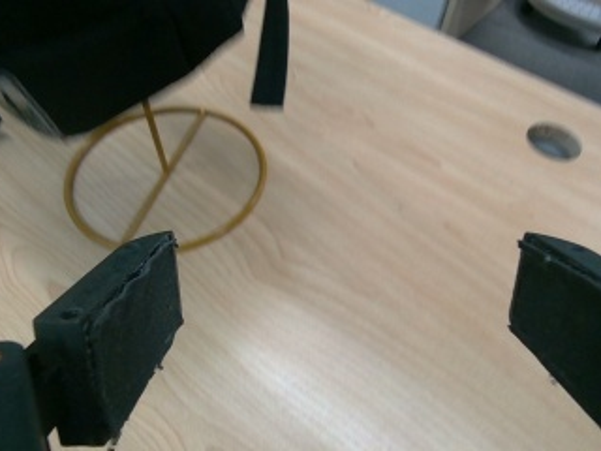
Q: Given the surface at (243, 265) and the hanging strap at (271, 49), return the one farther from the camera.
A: The surface at (243, 265).
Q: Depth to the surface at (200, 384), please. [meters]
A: 0.241 meters.
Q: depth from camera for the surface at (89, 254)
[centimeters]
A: 29.0 centimeters.
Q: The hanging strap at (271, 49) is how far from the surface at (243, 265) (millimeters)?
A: 147 millimeters.
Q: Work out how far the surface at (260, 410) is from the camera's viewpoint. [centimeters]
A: 23.4 centimeters.
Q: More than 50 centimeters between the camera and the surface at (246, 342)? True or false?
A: False.
